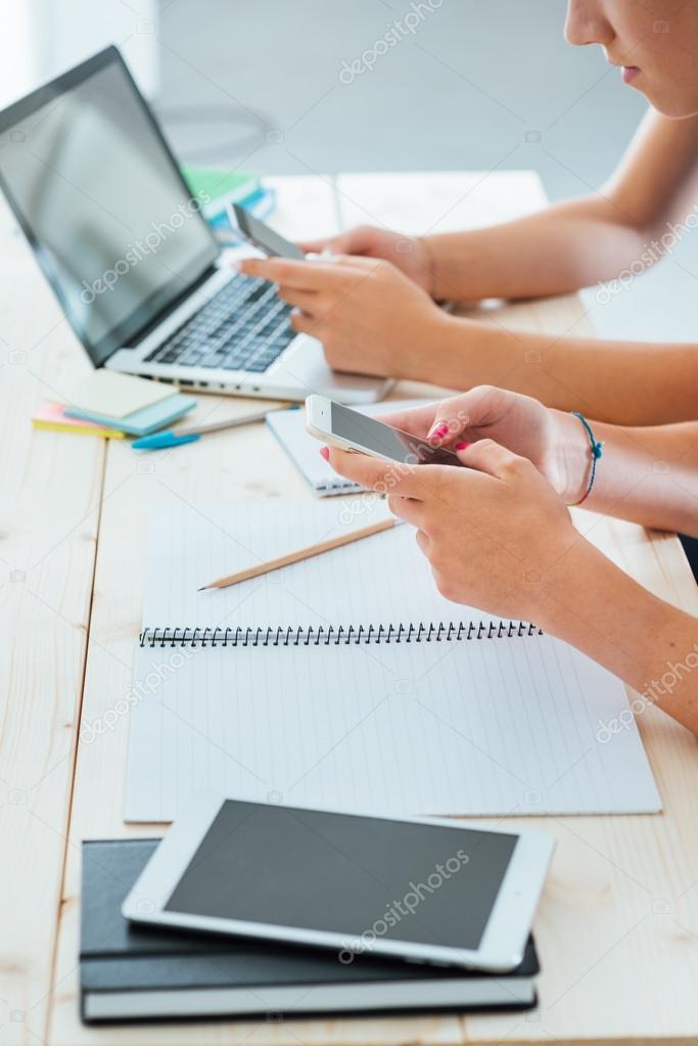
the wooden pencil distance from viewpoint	120 cm
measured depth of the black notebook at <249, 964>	91 cm
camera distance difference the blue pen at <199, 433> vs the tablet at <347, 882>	43 cm
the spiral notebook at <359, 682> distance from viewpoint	109 cm
